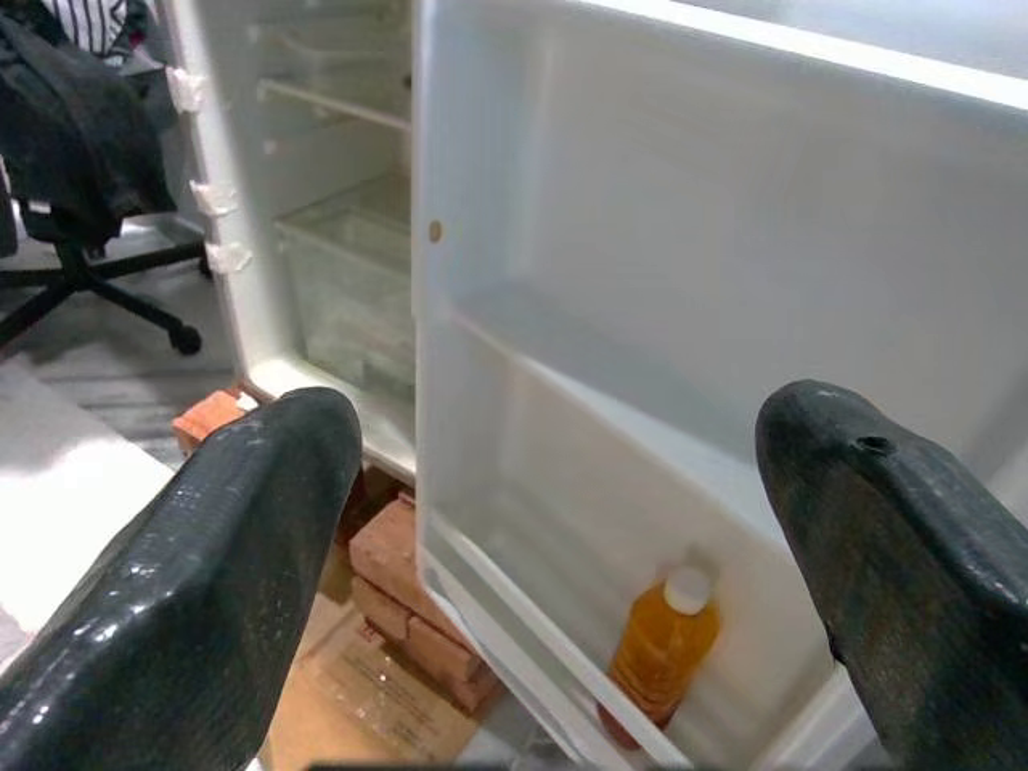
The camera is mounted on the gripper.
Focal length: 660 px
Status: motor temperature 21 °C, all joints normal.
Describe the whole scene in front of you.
An open white fridge fills much of the view, with a bottle of orange liquid in the lower part of its door and empty-looking shelves inside. Reddish bricks and cardboard lie on the floor beneath it, and a black office chair stands in the background on the left. My two dark gripper fingers reach in from the left and right edges.
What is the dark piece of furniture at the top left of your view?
It's a black office chair.
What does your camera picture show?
It shows my gripper in front of an open white fridge, with a drink bottle in the door and an office chair behind.
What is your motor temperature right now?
My motor temperature is 21 °C.
Tell me if the orange juice bottle at (659, 649) would slide into a 0.04 m opening without touching the sides. Yes or no?
No
